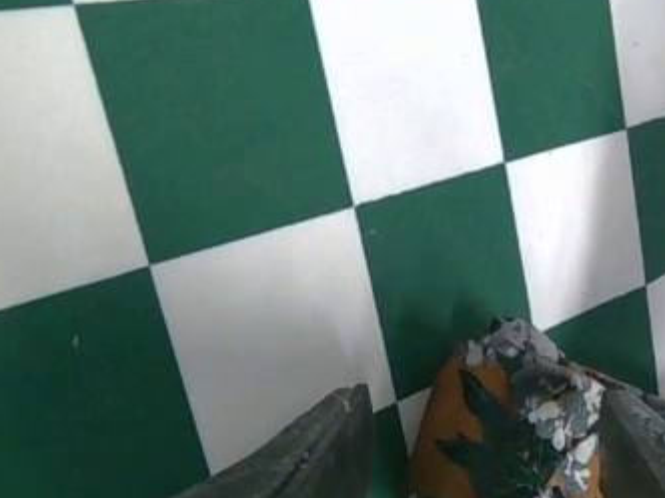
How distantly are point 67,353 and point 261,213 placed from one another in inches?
1.42

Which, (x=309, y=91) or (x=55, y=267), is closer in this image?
(x=55, y=267)

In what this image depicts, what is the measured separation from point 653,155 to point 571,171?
0.097ft

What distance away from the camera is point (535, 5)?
0.17 m

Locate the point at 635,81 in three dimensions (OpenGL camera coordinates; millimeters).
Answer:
(70, 39, -191)

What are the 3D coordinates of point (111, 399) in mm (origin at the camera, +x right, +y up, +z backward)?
(-31, -22, -131)

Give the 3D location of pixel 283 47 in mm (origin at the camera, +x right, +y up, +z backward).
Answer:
(-7, 32, -144)

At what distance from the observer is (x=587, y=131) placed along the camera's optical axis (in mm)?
184

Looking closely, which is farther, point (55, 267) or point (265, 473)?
point (55, 267)

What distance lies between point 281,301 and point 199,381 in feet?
0.06

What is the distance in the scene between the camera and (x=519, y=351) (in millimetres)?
159

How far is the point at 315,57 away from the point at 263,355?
0.05 meters

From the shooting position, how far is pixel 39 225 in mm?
125

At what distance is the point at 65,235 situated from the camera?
0.417ft

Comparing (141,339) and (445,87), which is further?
(445,87)

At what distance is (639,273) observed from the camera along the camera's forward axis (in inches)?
7.66

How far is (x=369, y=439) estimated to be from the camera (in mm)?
152

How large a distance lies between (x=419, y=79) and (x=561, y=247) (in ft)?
0.16

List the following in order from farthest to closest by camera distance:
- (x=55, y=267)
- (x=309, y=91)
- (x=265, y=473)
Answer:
(x=309, y=91), (x=55, y=267), (x=265, y=473)

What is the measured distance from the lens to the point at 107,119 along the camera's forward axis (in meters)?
0.13

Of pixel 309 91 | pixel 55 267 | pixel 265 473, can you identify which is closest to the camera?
pixel 265 473

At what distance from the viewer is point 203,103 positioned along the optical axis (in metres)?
0.14
